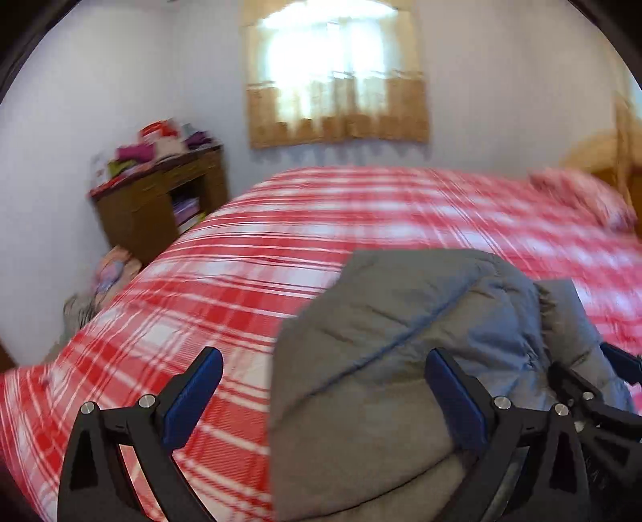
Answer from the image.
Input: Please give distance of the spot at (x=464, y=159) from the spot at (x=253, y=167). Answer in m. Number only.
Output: 1.799
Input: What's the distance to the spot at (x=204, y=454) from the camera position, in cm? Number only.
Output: 13.2
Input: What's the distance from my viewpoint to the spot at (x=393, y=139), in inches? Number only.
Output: 64.5
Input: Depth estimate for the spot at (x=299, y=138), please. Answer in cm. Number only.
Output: 173.8
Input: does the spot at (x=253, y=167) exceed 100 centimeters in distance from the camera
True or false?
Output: true
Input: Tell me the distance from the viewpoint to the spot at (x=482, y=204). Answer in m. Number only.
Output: 0.583
